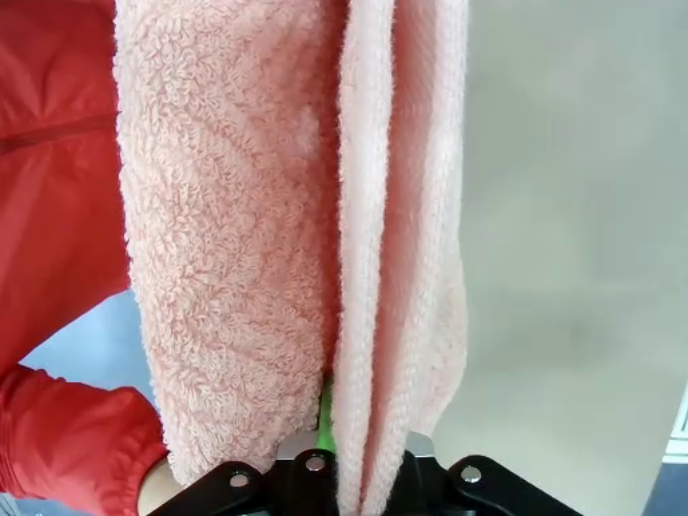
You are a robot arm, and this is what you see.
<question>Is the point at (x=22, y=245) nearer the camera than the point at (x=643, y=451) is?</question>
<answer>Yes</answer>
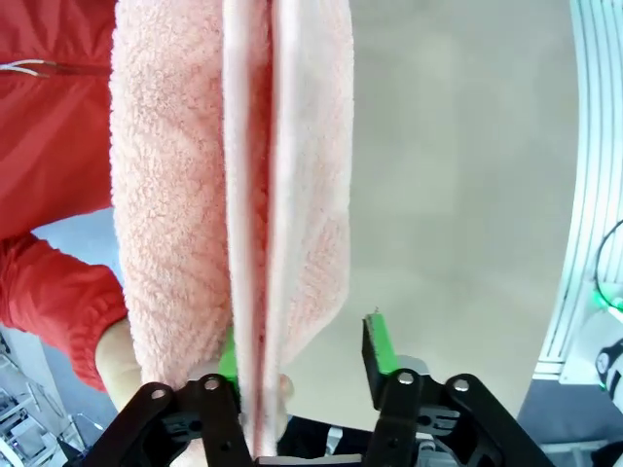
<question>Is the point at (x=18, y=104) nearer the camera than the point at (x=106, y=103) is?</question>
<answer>Yes</answer>
